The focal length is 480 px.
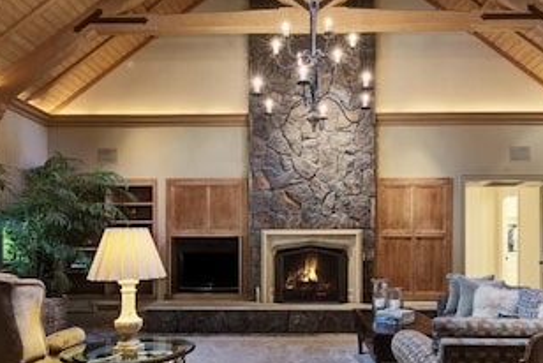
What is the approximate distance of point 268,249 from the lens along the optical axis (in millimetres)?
6678

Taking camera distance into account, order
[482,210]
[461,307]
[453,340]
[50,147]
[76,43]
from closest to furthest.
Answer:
[453,340], [461,307], [76,43], [50,147], [482,210]

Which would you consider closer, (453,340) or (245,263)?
(453,340)

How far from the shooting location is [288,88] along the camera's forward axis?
277 inches

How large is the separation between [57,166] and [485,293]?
523 cm

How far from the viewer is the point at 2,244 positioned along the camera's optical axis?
6.17 m

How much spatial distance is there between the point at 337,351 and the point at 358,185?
2593mm

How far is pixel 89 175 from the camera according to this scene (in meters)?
6.32

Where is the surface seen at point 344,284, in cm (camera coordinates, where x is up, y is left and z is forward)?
(-146, -104, 656)

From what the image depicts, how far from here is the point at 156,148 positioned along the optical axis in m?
7.30

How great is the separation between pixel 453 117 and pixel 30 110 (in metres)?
5.89

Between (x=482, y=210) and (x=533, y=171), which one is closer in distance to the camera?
(x=533, y=171)

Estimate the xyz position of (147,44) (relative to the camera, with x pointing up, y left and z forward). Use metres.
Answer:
(1.94, 1.79, 7.52)

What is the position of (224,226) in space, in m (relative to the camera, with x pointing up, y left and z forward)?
(-0.69, 0.66, 7.05)

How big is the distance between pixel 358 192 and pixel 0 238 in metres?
4.65

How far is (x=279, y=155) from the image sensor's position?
272 inches

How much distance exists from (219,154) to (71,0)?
2566mm

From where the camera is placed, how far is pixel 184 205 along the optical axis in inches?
281

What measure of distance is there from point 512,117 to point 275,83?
11.2ft

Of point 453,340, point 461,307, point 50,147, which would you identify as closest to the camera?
point 453,340

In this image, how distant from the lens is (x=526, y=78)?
7000mm

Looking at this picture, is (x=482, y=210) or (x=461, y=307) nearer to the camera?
(x=461, y=307)

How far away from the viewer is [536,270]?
25.6 ft
